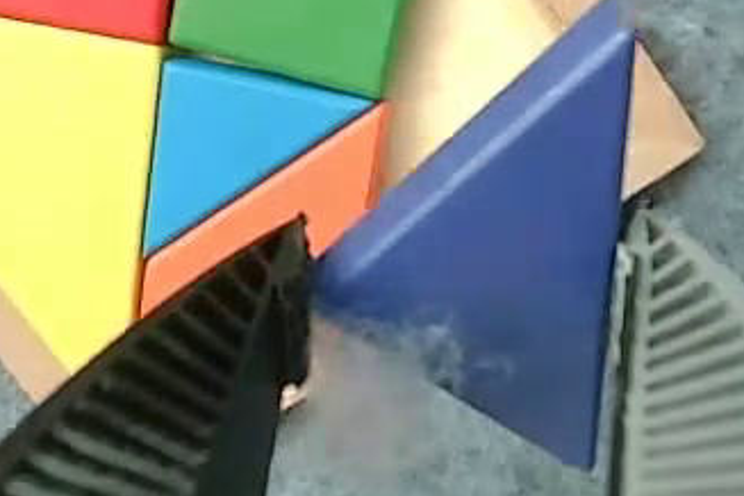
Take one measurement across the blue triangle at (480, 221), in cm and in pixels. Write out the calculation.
Actual span ≈ 2.9 cm
Opposite edges: (371, 210), (618, 235)
Span in the image = √((618 − 371)² + (235 − 210)²) = 248 px
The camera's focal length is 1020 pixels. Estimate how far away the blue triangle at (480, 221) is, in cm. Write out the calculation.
Distance from the camera = focal length × actual span / span in the image = 1020 × 2.9 / 248 = 11.9 cm
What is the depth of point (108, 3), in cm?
16.2
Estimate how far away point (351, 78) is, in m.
0.161
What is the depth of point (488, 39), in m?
0.164
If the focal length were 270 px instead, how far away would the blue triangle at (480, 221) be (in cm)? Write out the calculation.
Distance from the camera = focal length × actual span / span in the image = 270 × 2.9 / 248 = 3.2 cm
